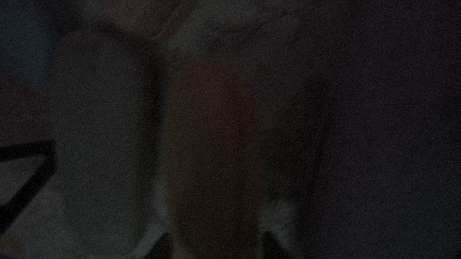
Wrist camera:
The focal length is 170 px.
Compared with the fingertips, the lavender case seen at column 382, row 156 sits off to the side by 69 mm right.
